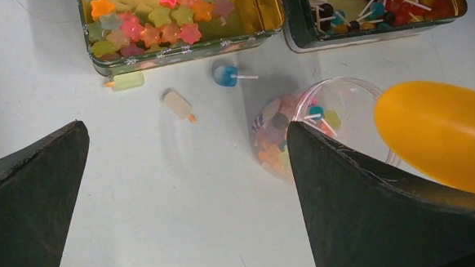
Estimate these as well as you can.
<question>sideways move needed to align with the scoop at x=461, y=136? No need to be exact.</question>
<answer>right by 16 centimetres</answer>
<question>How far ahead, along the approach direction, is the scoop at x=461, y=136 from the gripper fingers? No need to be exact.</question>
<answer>3 centimetres</answer>
